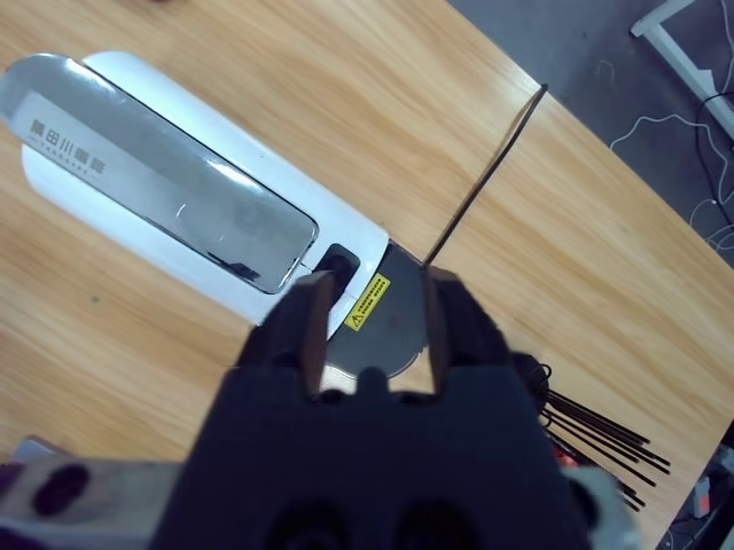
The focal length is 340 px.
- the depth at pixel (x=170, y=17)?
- 35.9 cm.
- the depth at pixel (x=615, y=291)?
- 48.6 cm.
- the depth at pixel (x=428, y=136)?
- 42.0 cm.
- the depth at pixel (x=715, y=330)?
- 52.5 cm.
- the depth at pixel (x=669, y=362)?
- 51.3 cm.
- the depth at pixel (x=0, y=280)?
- 34.8 cm.
